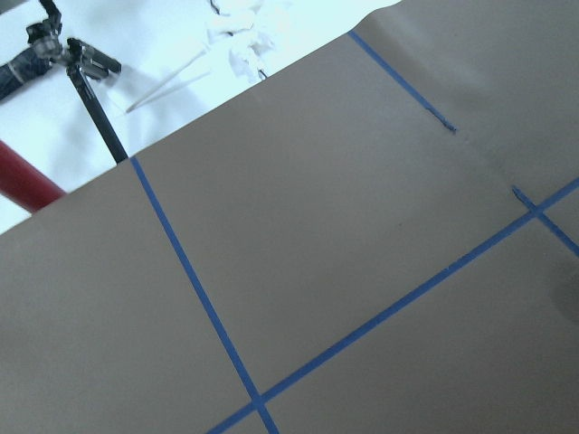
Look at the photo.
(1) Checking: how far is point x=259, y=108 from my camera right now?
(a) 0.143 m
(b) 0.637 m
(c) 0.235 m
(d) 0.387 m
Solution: b
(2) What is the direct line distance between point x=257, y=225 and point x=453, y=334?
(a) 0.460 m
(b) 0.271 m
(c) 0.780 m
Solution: b
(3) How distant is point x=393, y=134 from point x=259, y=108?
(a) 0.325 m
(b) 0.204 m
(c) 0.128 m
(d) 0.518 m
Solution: b
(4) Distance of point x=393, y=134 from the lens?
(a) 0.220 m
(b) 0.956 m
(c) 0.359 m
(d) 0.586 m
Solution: d
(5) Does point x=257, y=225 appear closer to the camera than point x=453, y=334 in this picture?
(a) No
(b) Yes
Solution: a
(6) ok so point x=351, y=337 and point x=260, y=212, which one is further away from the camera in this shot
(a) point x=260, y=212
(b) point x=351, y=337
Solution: a
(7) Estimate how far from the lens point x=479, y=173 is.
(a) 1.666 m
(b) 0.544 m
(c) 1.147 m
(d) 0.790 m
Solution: b
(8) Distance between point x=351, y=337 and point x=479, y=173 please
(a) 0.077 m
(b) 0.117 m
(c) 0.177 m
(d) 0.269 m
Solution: d
